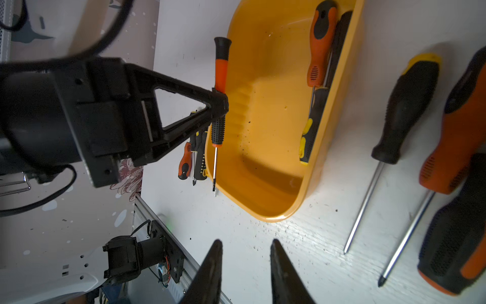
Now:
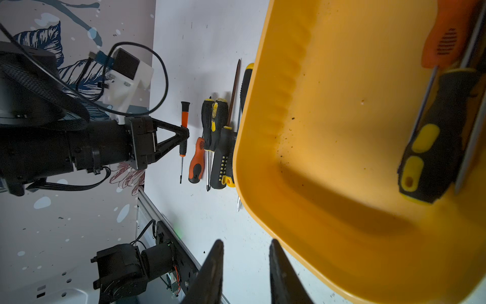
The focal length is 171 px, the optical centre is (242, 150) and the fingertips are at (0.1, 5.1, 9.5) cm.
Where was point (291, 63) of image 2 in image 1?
[247, 85]
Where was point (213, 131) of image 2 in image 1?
[197, 135]
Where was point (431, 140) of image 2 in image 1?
[309, 127]
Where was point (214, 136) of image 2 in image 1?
[197, 139]
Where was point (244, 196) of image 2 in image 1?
[218, 180]
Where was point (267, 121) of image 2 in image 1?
[232, 124]
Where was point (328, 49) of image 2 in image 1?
[268, 76]
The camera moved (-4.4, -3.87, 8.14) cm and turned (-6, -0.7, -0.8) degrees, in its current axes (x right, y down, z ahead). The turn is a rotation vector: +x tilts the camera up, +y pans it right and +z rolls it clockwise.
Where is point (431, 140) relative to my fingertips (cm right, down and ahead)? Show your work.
Same point in image 1: (309, 127)
Lens distortion: small
Without the rotation = (309, 127) rotated by (6, 0.7, 0.8) degrees = (313, 109)
Parallax in x = 313 - 431 = -118 px
Pixels from centre = 313 - 242 = 71 px
Depth = (focal length × move right - pixels from centre × move ahead) / parallax = (171 × (-4.4) - 71 × 8.14) / (-118) = (-752.4 - 577.94) / (-118) = -1330.34 / (-118) = 11.3 cm
Right of the camera = (x - centre x) × depth / focal length = (431 - 242) × 11.3 / 171 = 12.5 cm
Down from the camera = (y - centre y) × depth / focal length = (140 - 150) × 11.3 / 171 = -0.7 cm
From the fingertips = (right, down, depth) - fingertips = (12.5, -0.7, 11.3) - (0.1, 5.1, 9.5) = (12.4, -5.8, 1.8) cm
If I closed now, would that point be between the fingertips? no
